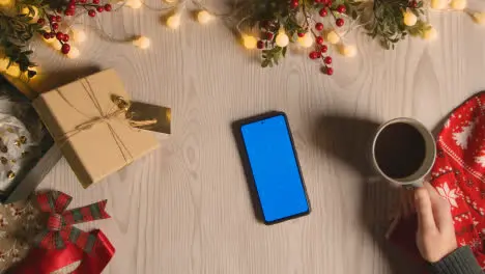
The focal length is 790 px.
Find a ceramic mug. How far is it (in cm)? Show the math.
Pixel: (426, 159)
Endpoints: (402, 117), (414, 186)
Apparent size = √((414 − 402)² + (186 − 117)²) = 70 px
True size ≈ 9.8 cm
Distance = focal length × true size ÷ apparent size = 790 × 9.8 ÷ 70 = 110.6 cm
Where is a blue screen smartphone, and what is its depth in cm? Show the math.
Pixel: (274, 167)
Endpoints: (259, 116), (287, 219)
Apparent size = √((287 − 259)² + (219 − 116)²) = 107 px
True size ≈ 15.8 cm
Distance = focal length × true size ÷ apparent size = 790 × 15.8 ÷ 107 = 116.7 cm
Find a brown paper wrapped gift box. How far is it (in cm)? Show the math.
Pixel: (92, 127)
Endpoints: (60, 87), (125, 165)
Apparent size = √((125 − 60)² + (165 − 87)²) = 102 px
True size ≈ 14.3 cm
Distance = focal length × true size ÷ apparent size = 790 × 14.3 ÷ 102 = 110.8 cm
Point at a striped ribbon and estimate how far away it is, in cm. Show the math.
Pixel: (66, 221)
Endpoints: (40, 209), (109, 217)
Apparent size = √((109 − 40)² + (217 − 209)²) = 69 px
True size ≈ 10.1 cm
Distance = focal length × true size ÷ apparent size = 790 × 10.1 ÷ 69 = 115.6 cm
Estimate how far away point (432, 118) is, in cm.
121.4
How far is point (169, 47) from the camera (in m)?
1.194
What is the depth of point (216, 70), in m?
1.193
